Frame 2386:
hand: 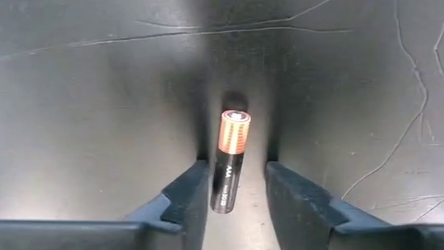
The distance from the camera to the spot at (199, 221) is 8.0 cm.
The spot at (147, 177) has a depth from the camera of 10.7 cm.
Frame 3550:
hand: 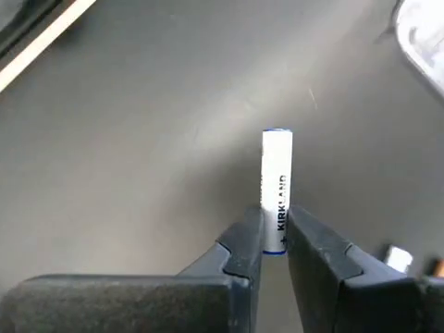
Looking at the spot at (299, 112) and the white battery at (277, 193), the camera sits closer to the white battery at (277, 193).
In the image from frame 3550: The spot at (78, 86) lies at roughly 17.0 cm from the camera.
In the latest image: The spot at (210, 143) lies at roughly 16.6 cm from the camera.
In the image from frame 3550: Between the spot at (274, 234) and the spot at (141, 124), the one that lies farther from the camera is the spot at (141, 124).
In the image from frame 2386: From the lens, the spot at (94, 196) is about 11.2 cm away.
